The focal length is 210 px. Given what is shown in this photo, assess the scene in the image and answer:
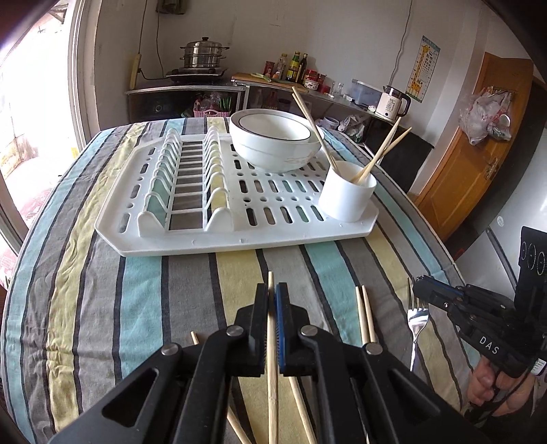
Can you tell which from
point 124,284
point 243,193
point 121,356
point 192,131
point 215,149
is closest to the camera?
point 121,356

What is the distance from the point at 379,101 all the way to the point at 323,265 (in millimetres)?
1522

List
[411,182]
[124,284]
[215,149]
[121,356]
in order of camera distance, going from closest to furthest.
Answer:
[121,356] < [124,284] < [215,149] < [411,182]

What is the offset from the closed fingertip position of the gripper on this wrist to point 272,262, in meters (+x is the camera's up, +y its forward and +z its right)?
(0.006, 0.093, 0.002)

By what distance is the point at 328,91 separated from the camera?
1.22 metres

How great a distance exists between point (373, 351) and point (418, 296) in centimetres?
13.0

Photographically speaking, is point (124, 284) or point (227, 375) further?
point (124, 284)

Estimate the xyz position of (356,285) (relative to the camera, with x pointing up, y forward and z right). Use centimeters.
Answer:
(-5.8, 22.4, 9.9)

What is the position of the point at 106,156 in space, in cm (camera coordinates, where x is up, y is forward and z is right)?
(15.9, 30.7, -33.1)

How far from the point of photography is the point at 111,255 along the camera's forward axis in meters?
0.18

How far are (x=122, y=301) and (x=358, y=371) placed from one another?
7.81 inches

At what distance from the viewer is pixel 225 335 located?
76 millimetres

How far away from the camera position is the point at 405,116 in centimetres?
141.1

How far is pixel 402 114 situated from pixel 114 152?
1527mm

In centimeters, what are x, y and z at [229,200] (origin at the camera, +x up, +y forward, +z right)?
(4.5, 26.6, -5.2)

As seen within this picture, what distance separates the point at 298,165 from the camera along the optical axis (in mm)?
304

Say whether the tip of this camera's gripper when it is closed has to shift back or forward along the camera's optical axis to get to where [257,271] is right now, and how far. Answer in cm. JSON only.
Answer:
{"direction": "forward", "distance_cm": 8.2}

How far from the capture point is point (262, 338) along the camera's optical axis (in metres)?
0.08

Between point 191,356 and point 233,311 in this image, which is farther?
point 233,311

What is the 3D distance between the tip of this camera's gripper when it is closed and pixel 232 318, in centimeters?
6.9

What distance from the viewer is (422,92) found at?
1.18 m

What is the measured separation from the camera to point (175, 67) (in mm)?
1057

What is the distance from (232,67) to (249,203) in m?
1.47

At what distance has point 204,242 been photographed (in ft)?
0.69

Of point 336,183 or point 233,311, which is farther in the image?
point 336,183

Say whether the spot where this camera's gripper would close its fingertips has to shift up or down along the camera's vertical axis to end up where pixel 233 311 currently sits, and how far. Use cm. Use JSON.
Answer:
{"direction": "down", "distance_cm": 3.5}

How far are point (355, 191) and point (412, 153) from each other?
1855 millimetres
